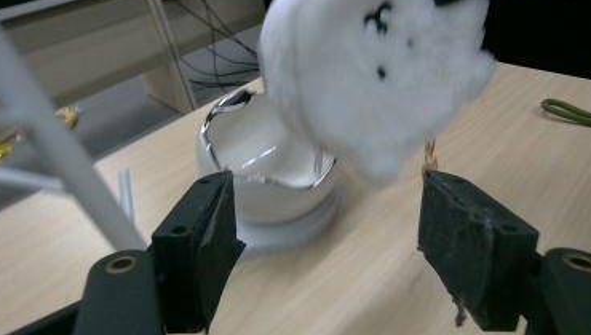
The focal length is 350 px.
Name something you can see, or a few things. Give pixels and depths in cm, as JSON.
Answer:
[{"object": "toy", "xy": [374, 67], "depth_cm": 18.0}, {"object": "white bowl", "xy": [272, 160], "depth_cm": 30.3}]

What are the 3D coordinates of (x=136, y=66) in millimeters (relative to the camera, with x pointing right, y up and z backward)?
(-734, 469, -1615)

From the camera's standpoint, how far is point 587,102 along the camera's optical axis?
438 millimetres

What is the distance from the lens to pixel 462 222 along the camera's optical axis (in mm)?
80

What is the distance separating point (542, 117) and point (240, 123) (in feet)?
1.255

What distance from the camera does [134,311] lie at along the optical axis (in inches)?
2.17

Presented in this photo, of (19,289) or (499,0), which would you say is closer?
(19,289)

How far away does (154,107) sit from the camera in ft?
6.800

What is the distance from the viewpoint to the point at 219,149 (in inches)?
11.11

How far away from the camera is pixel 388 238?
1.050ft

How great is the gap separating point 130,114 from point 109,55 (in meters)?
0.594

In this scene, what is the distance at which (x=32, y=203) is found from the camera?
0.439 meters

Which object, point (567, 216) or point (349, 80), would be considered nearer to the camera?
point (349, 80)

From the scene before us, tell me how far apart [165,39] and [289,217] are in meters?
1.582

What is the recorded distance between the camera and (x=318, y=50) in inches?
6.32

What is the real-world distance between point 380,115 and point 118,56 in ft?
5.418

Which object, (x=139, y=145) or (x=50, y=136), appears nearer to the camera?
(x=50, y=136)

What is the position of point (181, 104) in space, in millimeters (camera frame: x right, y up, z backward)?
(-623, 345, -1909)
